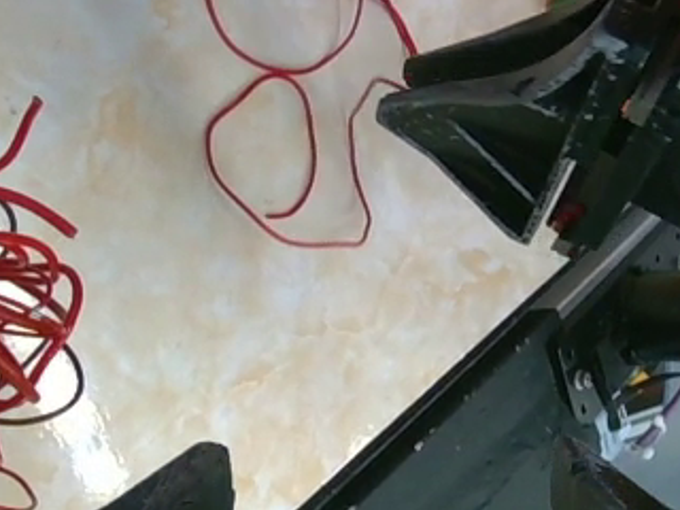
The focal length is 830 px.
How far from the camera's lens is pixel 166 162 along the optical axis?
0.317 metres

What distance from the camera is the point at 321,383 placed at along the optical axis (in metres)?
0.369

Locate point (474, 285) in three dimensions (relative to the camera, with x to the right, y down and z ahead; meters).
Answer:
(0.074, 0.017, 0.453)

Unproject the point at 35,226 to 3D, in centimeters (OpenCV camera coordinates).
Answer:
(-10.0, -0.9, 28.0)

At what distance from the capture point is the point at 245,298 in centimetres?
34.1

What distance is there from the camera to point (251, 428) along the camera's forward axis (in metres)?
0.340

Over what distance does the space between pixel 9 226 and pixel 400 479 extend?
22.2cm

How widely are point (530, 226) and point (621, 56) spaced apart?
8.4cm

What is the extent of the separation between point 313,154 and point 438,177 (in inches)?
3.46

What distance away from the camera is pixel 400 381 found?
0.408m

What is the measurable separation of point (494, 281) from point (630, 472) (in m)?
0.215

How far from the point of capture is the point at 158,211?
1.027 ft

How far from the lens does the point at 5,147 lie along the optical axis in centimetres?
27.4

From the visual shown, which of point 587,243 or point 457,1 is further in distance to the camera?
point 457,1

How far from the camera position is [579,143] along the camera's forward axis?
0.265 meters

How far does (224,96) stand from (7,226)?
0.103 m

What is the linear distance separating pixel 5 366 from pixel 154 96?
12.0 cm

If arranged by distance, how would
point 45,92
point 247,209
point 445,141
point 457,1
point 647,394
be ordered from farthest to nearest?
1. point 647,394
2. point 457,1
3. point 247,209
4. point 445,141
5. point 45,92

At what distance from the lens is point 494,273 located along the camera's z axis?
0.467m

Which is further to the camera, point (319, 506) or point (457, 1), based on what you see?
point (457, 1)

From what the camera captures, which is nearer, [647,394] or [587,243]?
[587,243]

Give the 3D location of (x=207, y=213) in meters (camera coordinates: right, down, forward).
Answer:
(-0.051, -0.015, 0.329)

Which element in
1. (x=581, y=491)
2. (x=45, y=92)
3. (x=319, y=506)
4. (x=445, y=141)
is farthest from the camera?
(x=319, y=506)
